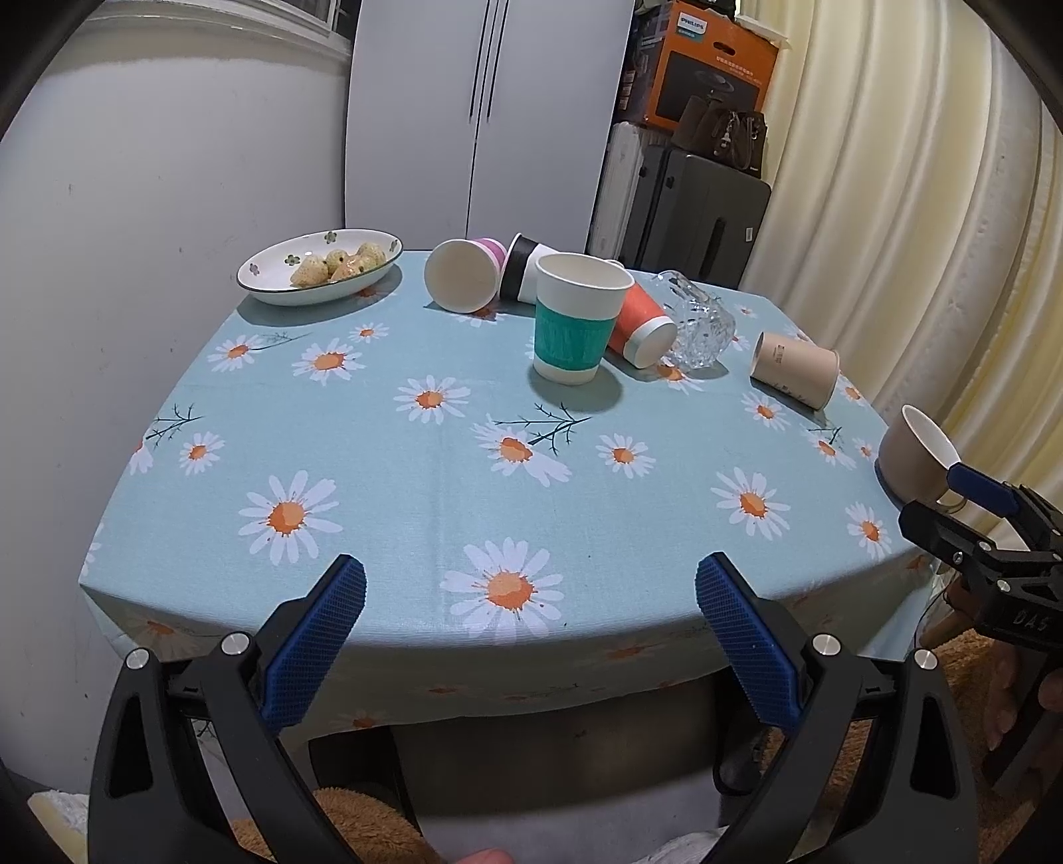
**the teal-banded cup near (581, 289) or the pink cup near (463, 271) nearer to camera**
the teal-banded cup

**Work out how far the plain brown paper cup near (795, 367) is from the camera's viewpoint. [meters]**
0.353 m

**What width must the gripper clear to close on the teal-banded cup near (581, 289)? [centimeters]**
5.9 cm

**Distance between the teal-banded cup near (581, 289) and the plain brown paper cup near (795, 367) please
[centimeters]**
25.1 cm

